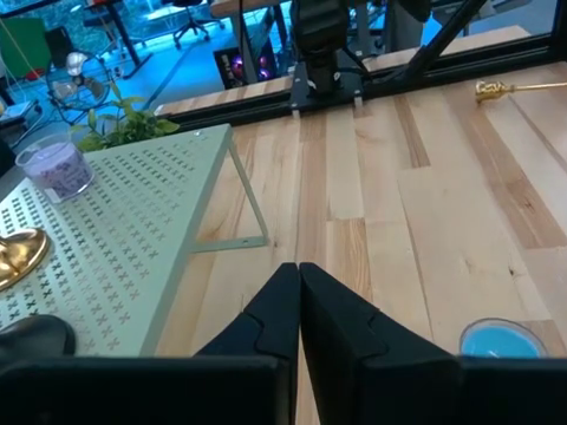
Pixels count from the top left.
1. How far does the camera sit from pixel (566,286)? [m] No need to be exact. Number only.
0.34
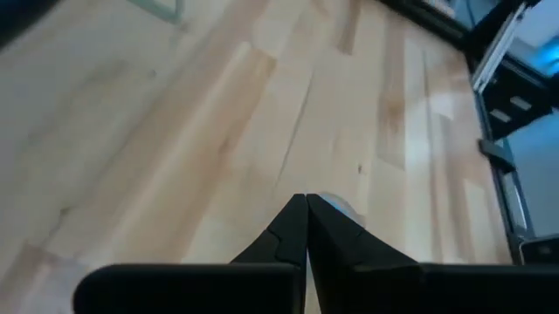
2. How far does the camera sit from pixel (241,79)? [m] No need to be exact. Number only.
0.30
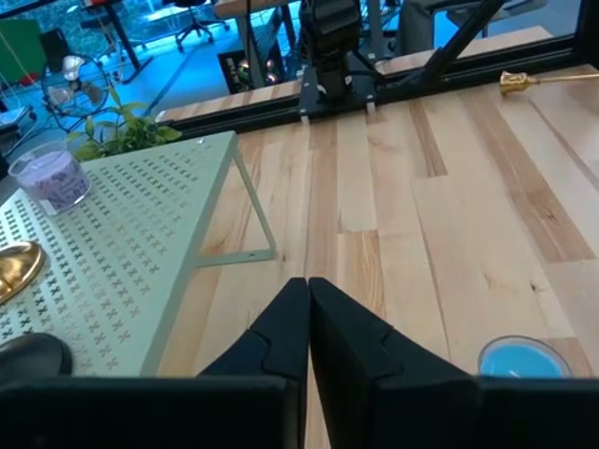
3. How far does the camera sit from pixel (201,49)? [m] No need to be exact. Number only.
4.08
